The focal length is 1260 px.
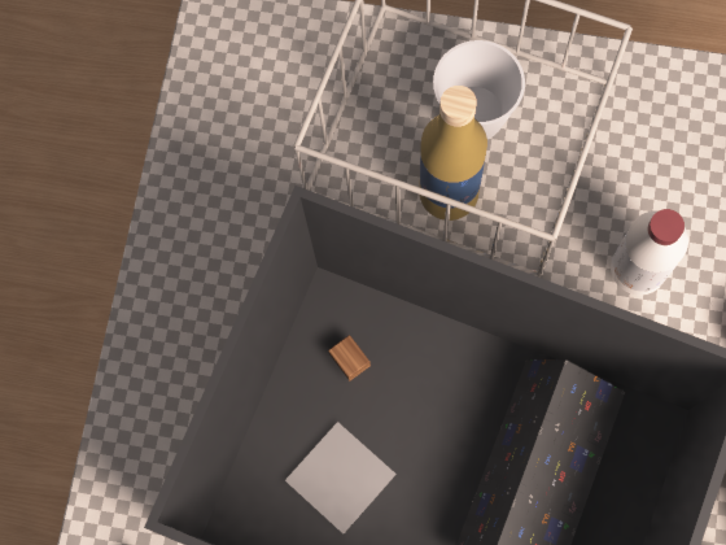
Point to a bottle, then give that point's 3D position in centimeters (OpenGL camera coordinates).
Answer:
[453, 153], at (7.9, 10.4, -110.7)

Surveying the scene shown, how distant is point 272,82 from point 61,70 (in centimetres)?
114.2

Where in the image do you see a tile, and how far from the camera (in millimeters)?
(340, 478), 1191 millimeters

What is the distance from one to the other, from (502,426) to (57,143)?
4.508 ft

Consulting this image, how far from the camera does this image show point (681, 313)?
1230mm

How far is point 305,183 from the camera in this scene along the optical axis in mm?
1243

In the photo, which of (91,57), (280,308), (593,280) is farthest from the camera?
(91,57)

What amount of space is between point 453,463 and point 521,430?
0.302 ft

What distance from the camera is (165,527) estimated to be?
0.975 m

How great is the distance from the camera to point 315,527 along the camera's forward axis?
1.185 m

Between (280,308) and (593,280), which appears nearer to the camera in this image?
(280,308)

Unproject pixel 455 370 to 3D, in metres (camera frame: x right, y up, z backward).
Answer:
(0.090, -0.095, -1.220)

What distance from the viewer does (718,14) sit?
2324 millimetres

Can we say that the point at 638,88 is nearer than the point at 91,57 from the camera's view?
Yes

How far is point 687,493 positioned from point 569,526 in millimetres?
120

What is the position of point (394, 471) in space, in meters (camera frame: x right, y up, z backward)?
(0.030, -0.189, -1.196)

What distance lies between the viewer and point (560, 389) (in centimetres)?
112.2

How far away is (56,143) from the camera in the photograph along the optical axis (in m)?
2.299

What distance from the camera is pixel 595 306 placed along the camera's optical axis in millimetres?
1010
